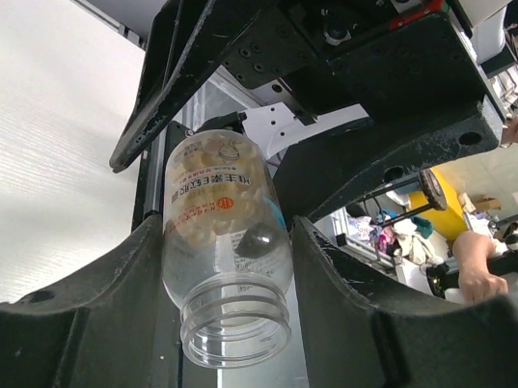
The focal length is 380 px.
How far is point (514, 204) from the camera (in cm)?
404.9
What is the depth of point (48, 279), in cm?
38.8
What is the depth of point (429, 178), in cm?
256.7
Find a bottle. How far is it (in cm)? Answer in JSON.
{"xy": [227, 266], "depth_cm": 12.3}
